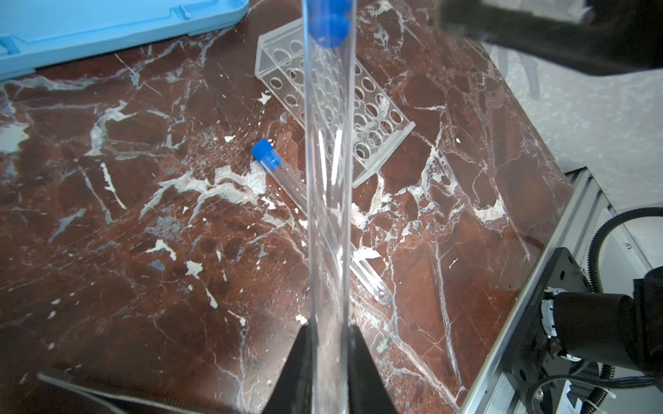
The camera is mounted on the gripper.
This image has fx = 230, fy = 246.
Is the distance from the camera to the surface at x=594, y=178 smaller than the distance from the camera to the surface at x=482, y=369? Answer: no
So how much further back is the surface at x=395, y=129 than the surface at x=212, y=19, then? Use a full sentence. Answer: The range offset of the surface at x=395, y=129 beyond the surface at x=212, y=19 is 65 mm.
Say the depth of the surface at x=474, y=392. Use a full sentence. Answer: From where the picture was taken, the surface at x=474, y=392 is about 214 mm away.
Tell me: the surface at x=544, y=251 or the surface at x=66, y=272, which is nearer the camera? Use a full sentence. Answer: Out of the surface at x=544, y=251 and the surface at x=66, y=272, closest to the camera is the surface at x=66, y=272.
For the log: distance between the surface at x=395, y=129 and the surface at x=474, y=392? Use a full sentence. Answer: distance from the surface at x=395, y=129 to the surface at x=474, y=392 is roughly 252 mm
